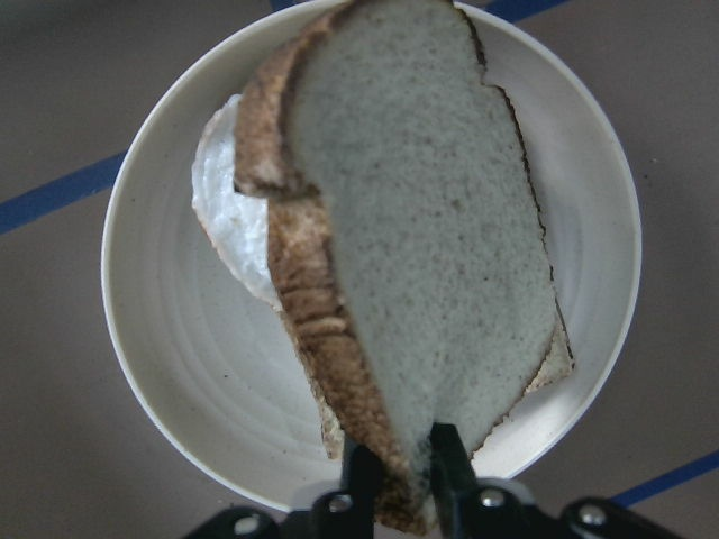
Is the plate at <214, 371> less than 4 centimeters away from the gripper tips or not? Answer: No
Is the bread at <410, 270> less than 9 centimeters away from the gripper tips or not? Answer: Yes
